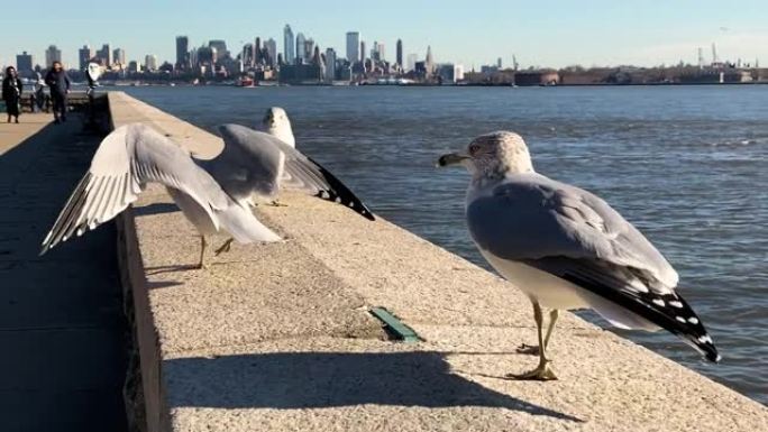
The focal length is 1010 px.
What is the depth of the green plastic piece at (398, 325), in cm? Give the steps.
Edge pixels: (369, 308), (415, 342)
True size: about 21.5 cm
Apparent size = sqrt((415 - 369)^2 + (342 - 308)^2) = 57 px
Depth = focal length * true size / apparent size = 1010 * 21.5 / 57 = 381.0 cm
